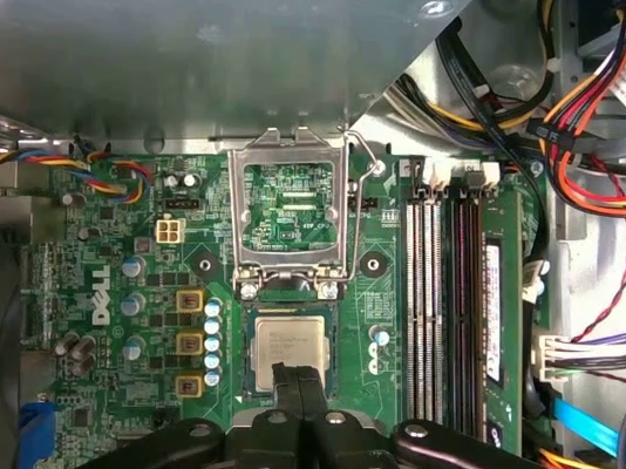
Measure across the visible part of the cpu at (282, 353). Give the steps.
Actual size ≈ 3.4 cm
Opposite edges: (250, 353), (328, 353)
Apparent size = 328 − 250 = 78 px
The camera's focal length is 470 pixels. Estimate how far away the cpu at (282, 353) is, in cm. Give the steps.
Depth = focal length × actual size ÷ apparent size = 470 × 3.4 ÷ 78 = 20.5 cm
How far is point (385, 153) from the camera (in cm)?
22.0
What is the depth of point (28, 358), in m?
0.189
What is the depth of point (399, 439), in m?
0.101
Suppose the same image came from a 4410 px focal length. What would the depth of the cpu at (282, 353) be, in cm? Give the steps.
Depth = focal length × actual size ÷ apparent size = 4410 × 3.4 ÷ 78 = 192.2 cm
